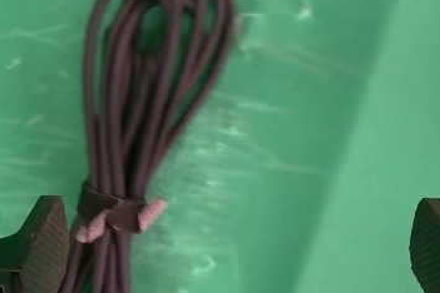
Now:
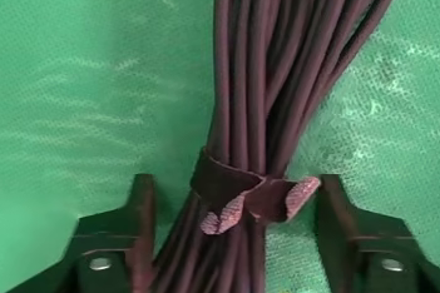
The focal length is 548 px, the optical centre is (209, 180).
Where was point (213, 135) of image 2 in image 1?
[89, 171]
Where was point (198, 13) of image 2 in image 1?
[84, 82]
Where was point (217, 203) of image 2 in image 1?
[88, 220]
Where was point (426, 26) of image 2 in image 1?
[252, 87]
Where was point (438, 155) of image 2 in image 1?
[271, 180]
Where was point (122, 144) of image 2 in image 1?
[32, 180]
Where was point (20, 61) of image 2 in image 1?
out of view
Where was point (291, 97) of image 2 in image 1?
[147, 141]
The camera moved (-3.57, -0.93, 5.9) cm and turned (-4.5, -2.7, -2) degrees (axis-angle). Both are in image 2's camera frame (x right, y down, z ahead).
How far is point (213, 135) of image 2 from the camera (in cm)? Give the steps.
Same point in image 1: (89, 171)
Lens distortion: small
With the camera's turn undone = (89, 171) rotated by (4.5, 2.7, 2) degrees = (116, 124)
Disparity in x = 116 - 213 = -97 px
Pixels from centre = 116 - 209 = -93 px
Depth = (focal length * move right - pixels from centre * move ahead) / disparity = (548 * (-3.57) - (-93) * 5.9) / (-97) = (-1956.36 - (-548.7)) / (-97) = -1407.66 / (-97) = 14.5 cm
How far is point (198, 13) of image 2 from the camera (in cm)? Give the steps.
Same point in image 1: (84, 82)
Lens distortion: small
With the camera's turn undone = (84, 82) rotated by (4.5, 2.7, 2) degrees = (113, 34)
Disparity in x = 113 - 198 = -85 px
Pixels from centre = 113 - 209 = -96 px
Depth = (focal length * move right - pixels from centre * move ahead) / disparity = (548 * (-3.57) - (-96) * 5.9) / (-85) = (-1956.36 - (-566.4)) / (-85) = -1389.96 / (-85) = 16.4 cm
